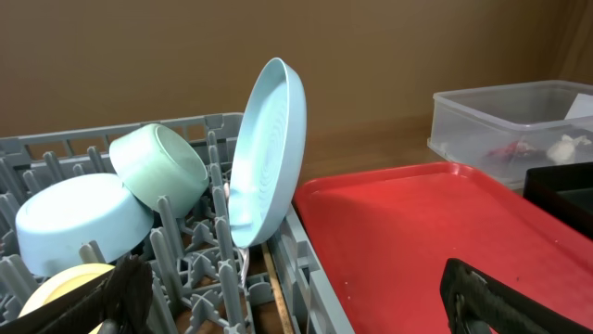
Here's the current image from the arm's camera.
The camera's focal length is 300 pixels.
1. After a 400 millimetres push forward along its pointing axis, is the end effector still shy of the red tray located at x=394, y=219? (Y/N)
N
2. From the wrist camera view, how far is the thin wooden stick located at x=284, y=316 from the fingertips? No need to be exact. Reply in plain English.
The gap is 185 millimetres.
3. For alignment with the red tray located at x=394, y=219, would you move the gripper left or right? Reply in plain English.
Hmm, right.
